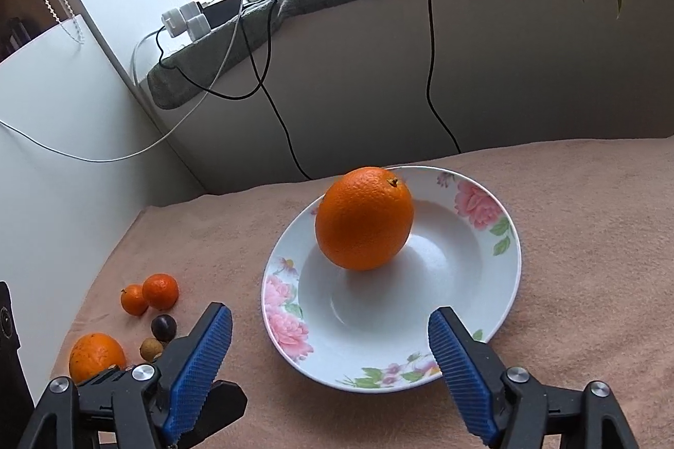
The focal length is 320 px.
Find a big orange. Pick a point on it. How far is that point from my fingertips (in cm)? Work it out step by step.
Where the fingertips would meet: at (330, 313), depth ~ 12.9 cm
Big orange: at (365, 217), depth ~ 18.8 cm
Forward = object depth - fingertip depth = 18.8 - 12.9 = 5.9 cm
Right of the fingertips ~ 2.1 cm
Down from the fingertips ~ -4.2 cm
Distance = sqrt(forward**2 + right**2 + down**2) = sqrt(5.9**2 + 2.1**2 + (-4.2)**2) = 7.5 cm
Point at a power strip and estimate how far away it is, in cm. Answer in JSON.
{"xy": [187, 18], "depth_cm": 39.6}
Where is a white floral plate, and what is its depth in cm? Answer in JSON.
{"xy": [491, 283], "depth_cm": 16.8}
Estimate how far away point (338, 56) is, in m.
0.362
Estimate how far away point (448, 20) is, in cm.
29.3
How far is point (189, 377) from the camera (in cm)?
7.3
